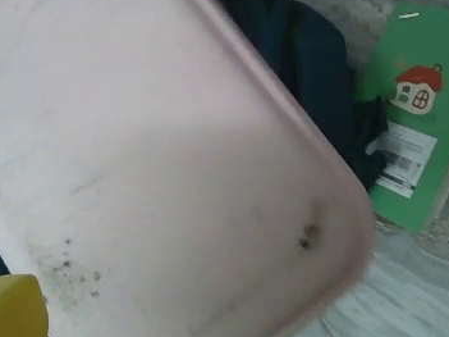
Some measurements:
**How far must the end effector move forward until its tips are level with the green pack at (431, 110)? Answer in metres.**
0.217

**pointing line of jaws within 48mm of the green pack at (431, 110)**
No.

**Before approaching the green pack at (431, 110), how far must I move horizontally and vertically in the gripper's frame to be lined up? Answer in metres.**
0.091 right, 0.072 down

